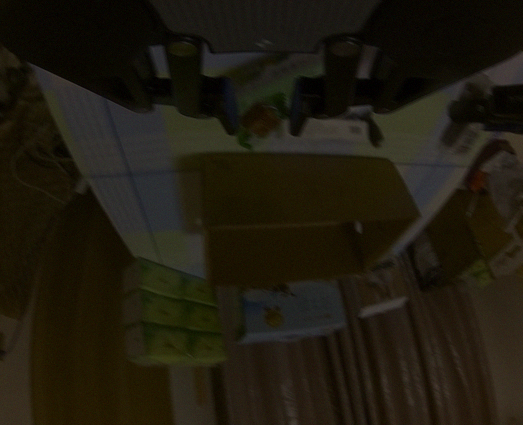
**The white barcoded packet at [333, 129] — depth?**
351 mm.

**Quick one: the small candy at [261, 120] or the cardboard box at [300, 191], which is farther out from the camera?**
The cardboard box.

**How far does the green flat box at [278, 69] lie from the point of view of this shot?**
264 mm.

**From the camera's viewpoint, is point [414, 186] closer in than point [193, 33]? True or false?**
False.

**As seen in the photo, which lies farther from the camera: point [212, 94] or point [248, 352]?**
Point [248, 352].

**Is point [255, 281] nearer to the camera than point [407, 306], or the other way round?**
Point [255, 281].

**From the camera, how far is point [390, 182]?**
427 mm.

